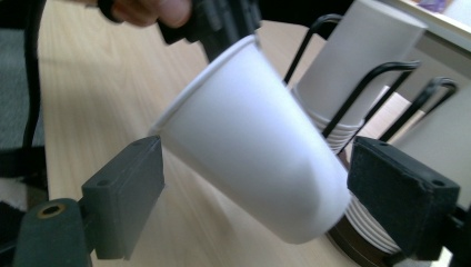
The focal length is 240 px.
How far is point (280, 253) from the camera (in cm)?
18.0
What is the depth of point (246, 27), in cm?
15.7
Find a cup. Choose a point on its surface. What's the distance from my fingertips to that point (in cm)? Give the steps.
Where the fingertips would meet: pixel (254, 147), depth ≈ 11.2 cm
Cup: pixel (234, 126), depth ≈ 9.8 cm
Ahead = object depth − fingertip depth = 9.8 − 11.2 = -1.4 cm
Right of the fingertips ≈ -0.9 cm
Down from the fingertips ≈ -0.9 cm
Distance = √(ahead² + right² + down²) = √((-1.4)² + (-0.9)² + (-0.9)²) = 1.9 cm
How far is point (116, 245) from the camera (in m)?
0.06
